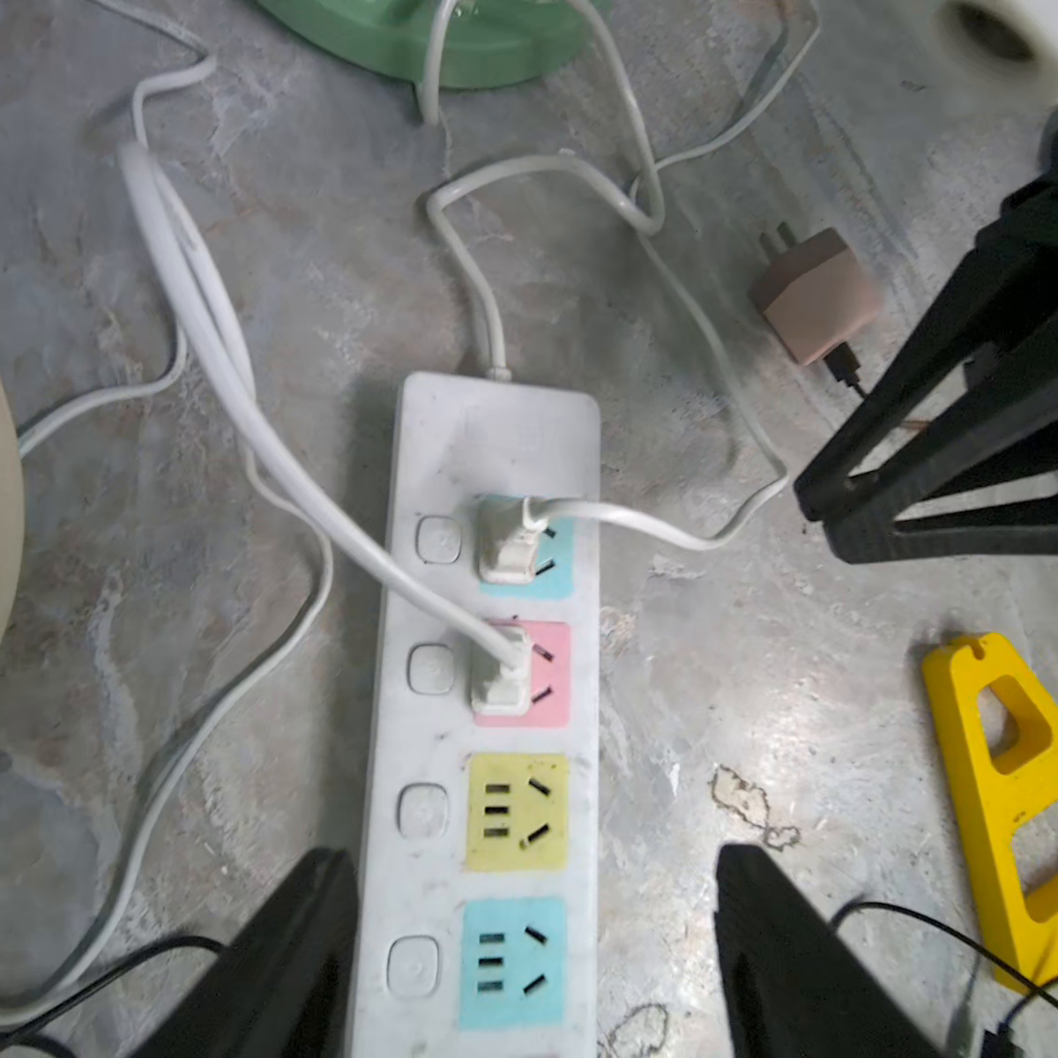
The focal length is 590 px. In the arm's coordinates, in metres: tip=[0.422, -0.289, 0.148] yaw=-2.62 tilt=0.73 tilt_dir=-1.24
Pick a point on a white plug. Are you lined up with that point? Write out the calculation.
White plug: at (501, 685)
Spot straight below the gripper: (481, 783)
Offset right in the picture ~ 0.005 m
Offset up in the picture ~ 0.028 m
Picture right, in the arm's axes = (cos(yaw), sin(yaw)) = (cos(-2.62), sin(-2.62)) = (-0.867, -0.498)
Picture up, in the arm's axes = (-sin(yaw), cos(yaw)) = (0.498, -0.867)
Move = offset right * picture right + offset up * picture up = 0.005 * (-0.867, -0.498) + 0.028 * (0.498, -0.867) = (0.010, -0.027) m
Target = tip + move = (0.422, -0.289) + (0.010, -0.027) = (0.432, -0.316) m
Distance to move = sqrt(0.010**2 + (-0.027)**2) = 0.029 m
Lined up (within 0.02 m)? 0.029 >= 0.02, so no
